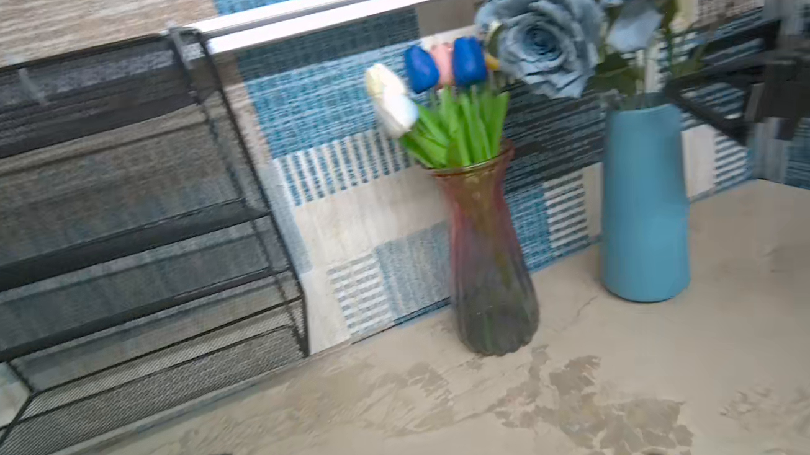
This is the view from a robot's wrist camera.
What's the distance from my viewpoint to the blue vase (inches)? No need to be exact.
Answer: 18 inches
Give me a length estimate for the blue vase. [inches] No need to be exact.
Answer: 9 inches
